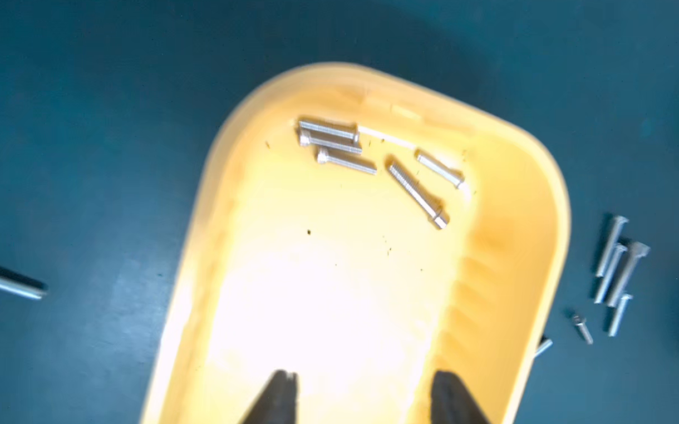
Quick one: depth of the point at (604, 296)?
=> about 0.257 m
Estimate how far from the lens the point at (361, 18) is.
=> about 0.190 m
Compute the depth of the point at (368, 185) in camera coordinates.
=> about 0.208 m
Please tell me the depth of the point at (436, 177) as seen from the camera.
=> about 0.214 m
depth of the point at (236, 400)
=> about 0.220 m
need distance the point at (236, 400) to the point at (368, 185)
=> about 0.134 m
The point at (619, 260) is how far from the camera?
=> about 0.252 m
What's the range from the camera to the point at (540, 117)?
=> about 0.219 m
